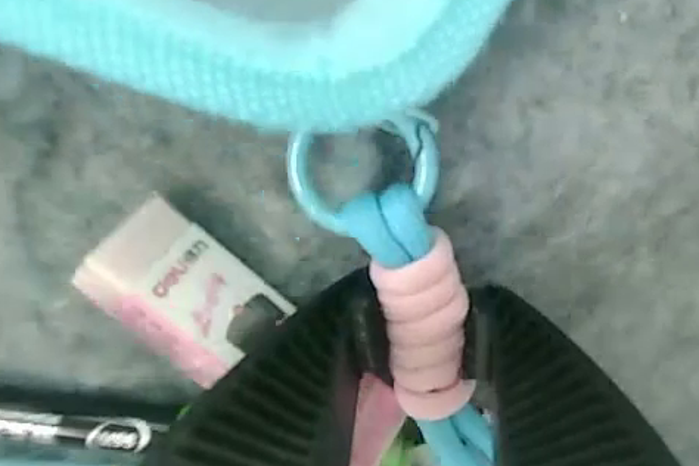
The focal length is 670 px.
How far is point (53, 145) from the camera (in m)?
0.123
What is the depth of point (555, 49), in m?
0.119
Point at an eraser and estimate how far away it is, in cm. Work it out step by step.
Position in the image: (180, 288)
Endpoints: (143, 340), (220, 245)
Apparent size = √((220 − 143)² + (340 − 245)²) = 122 px
Real size ≈ 2.2 cm
Distance = focal length × real size / apparent size = 670 × 2.2 / 122 = 12.1 cm
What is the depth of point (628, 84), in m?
0.121
